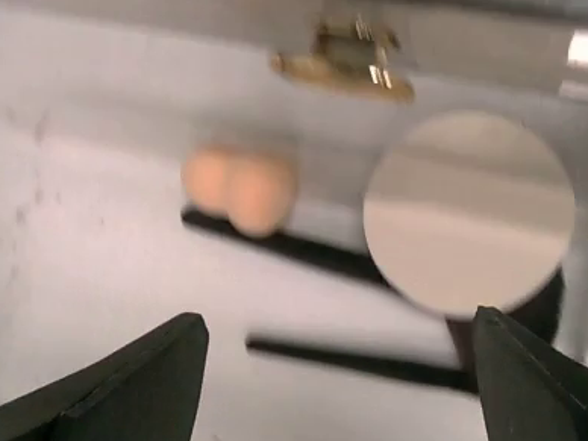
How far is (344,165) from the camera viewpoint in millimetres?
286

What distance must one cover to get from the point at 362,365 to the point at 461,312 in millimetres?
60

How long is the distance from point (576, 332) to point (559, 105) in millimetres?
99

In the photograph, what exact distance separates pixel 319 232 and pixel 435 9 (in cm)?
11.6

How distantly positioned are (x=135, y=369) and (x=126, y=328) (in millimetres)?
236

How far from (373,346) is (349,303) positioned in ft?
0.076

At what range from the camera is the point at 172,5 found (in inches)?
12.61

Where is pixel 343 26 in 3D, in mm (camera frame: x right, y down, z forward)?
(12, -48, 149)

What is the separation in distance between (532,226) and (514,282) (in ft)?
0.080

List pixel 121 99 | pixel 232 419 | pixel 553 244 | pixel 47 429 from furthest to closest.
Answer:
1. pixel 121 99
2. pixel 232 419
3. pixel 553 244
4. pixel 47 429

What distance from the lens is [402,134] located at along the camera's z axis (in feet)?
0.906

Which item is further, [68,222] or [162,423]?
[68,222]

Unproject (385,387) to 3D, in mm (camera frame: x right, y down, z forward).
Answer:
(44, 79, 279)

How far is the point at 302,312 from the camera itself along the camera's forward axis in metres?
0.294

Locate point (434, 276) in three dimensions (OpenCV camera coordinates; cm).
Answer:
(6.0, 2.4, 25.0)

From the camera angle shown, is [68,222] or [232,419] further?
[68,222]

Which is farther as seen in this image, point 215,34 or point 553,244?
point 215,34

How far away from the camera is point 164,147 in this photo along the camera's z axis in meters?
0.322

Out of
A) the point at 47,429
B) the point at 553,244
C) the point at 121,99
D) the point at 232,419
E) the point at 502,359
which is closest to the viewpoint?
the point at 47,429

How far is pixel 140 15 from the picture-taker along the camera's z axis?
0.327m

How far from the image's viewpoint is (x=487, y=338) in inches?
5.08

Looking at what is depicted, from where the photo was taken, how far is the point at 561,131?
0.251 metres

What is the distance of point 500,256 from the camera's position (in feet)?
0.793
